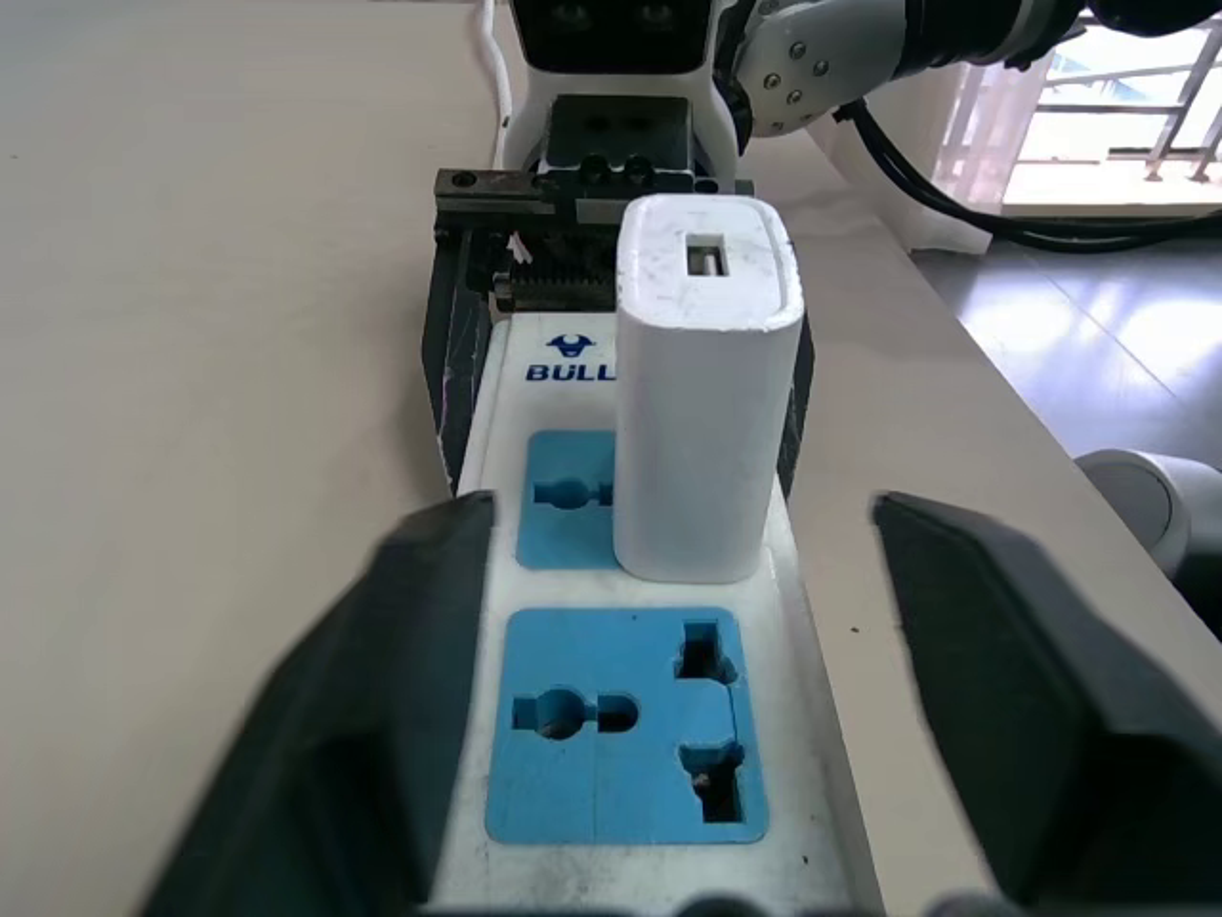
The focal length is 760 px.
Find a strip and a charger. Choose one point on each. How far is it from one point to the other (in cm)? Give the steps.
Strip: pixel (640, 763), depth ≈ 10.0 cm
Charger: pixel (701, 392), depth ≈ 10.0 cm
Gap across the image ≈ 5.0 cm
Depth gap = 10.0 − 10.0 = 0.0 cm
Distance = √(gap across the image² + depth gap²) = √(5.0² + 0.0²) = 5.0 cm
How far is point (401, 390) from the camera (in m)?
0.219
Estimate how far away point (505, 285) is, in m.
0.194
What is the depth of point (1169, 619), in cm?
16.8
